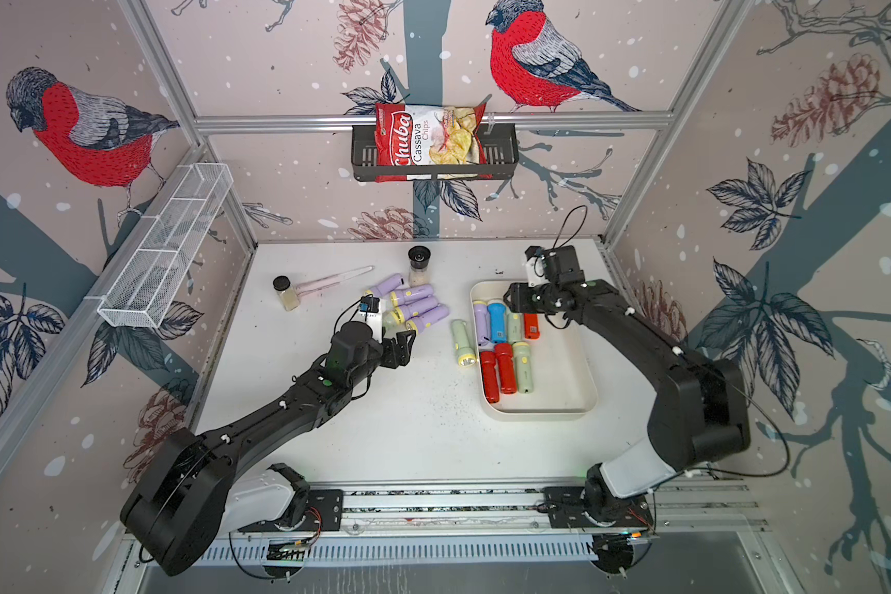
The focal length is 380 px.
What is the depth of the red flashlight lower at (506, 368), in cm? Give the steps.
Endpoints: (504, 343), (509, 394)
True size ≈ 12.3 cm
Apparent size = √((509 − 504)² + (394 − 343)²) = 51 px
Distance from the camera = focal length × true size ÷ apparent size = 380 × 12.3 ÷ 51 = 91.6 cm
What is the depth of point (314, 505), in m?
0.748
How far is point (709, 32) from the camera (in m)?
0.808
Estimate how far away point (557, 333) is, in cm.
100.6
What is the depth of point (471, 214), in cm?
121.2
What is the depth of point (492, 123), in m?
0.918
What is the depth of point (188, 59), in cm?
84.9
